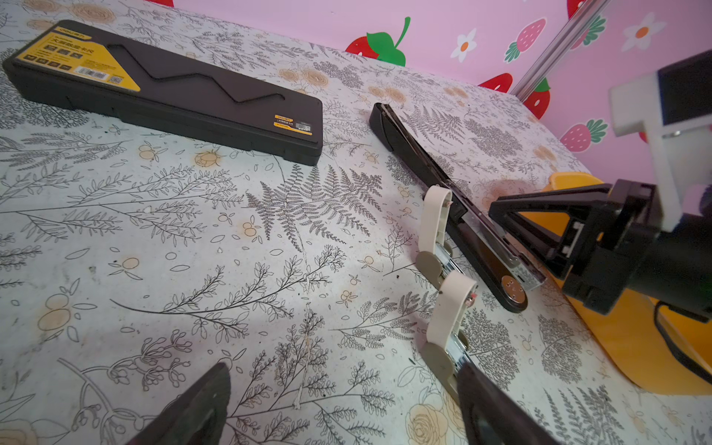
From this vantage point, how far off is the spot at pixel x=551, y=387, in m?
The camera is 0.224 metres from the spot at pixel x=551, y=387.

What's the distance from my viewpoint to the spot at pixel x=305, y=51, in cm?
The camera is 41.2 centimetres from the spot at pixel x=305, y=51.

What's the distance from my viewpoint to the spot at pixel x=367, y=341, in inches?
Its depth is about 7.5 inches.

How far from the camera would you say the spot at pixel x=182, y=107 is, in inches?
Somewhere near 8.7 inches.

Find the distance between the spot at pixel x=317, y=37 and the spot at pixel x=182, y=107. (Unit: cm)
Straight line: 35.5 centimetres.

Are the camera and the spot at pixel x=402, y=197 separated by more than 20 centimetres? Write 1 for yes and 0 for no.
1

